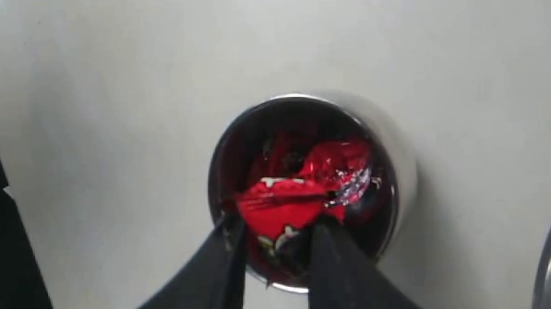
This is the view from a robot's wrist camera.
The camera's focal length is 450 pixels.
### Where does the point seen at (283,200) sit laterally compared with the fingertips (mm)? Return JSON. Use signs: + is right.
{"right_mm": 1}

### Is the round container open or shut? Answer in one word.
Open

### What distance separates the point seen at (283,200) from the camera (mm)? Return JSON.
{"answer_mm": 121}

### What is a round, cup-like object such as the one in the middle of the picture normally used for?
It is normally used for holding things, such as drinks or small items.

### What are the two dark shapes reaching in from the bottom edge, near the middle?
The gripper's fingers

